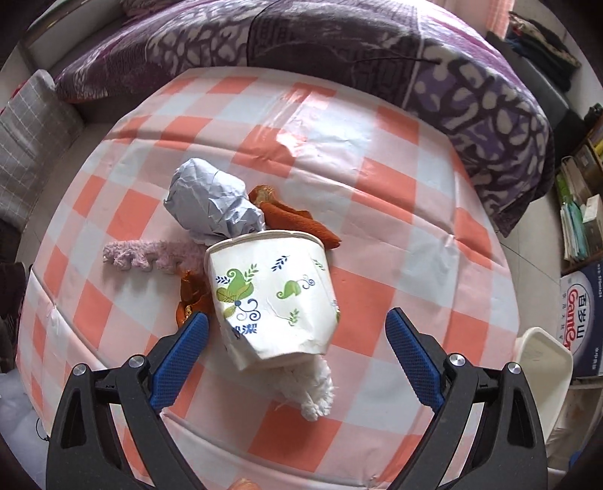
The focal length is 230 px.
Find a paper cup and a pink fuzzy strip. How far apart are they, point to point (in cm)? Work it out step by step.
Paper cup: at (277, 312), depth ~ 11.5 cm
Pink fuzzy strip: at (139, 254), depth ~ 16.9 cm
Gap across the image ~ 13.1 cm
Depth gap = 16.9 - 11.5 = 5.4 cm
Distance = sqrt(gap across the image**2 + depth gap**2) = sqrt(13.1**2 + 5.4**2) = 14.2 cm
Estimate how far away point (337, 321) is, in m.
0.125
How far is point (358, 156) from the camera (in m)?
0.202
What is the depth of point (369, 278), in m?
0.170
